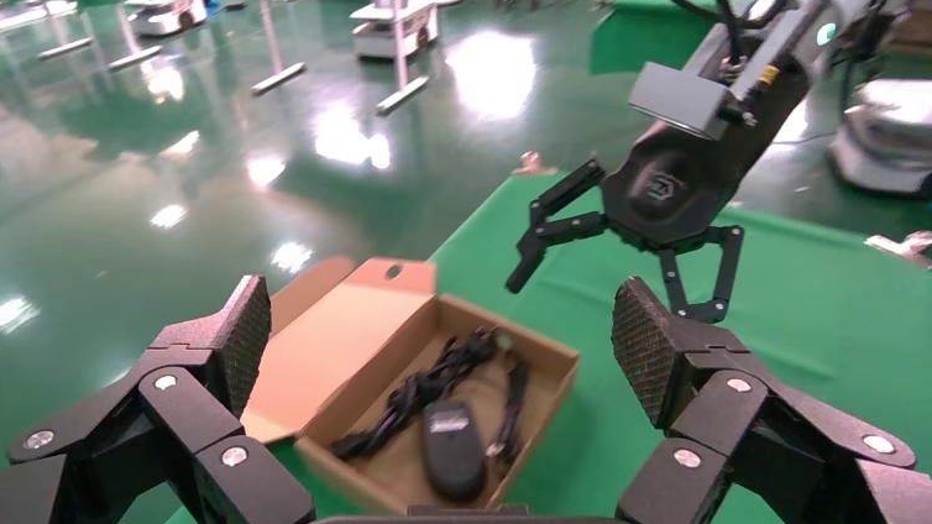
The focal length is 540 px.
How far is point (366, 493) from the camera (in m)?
0.445
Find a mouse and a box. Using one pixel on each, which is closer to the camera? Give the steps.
Mouse: at (454, 443), depth ≈ 50.2 cm
Box: at (544, 356), depth ≈ 57.9 cm
Compare the depths: 50.2 < 57.9
Answer: mouse
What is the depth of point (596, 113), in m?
3.054
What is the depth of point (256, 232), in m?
2.337
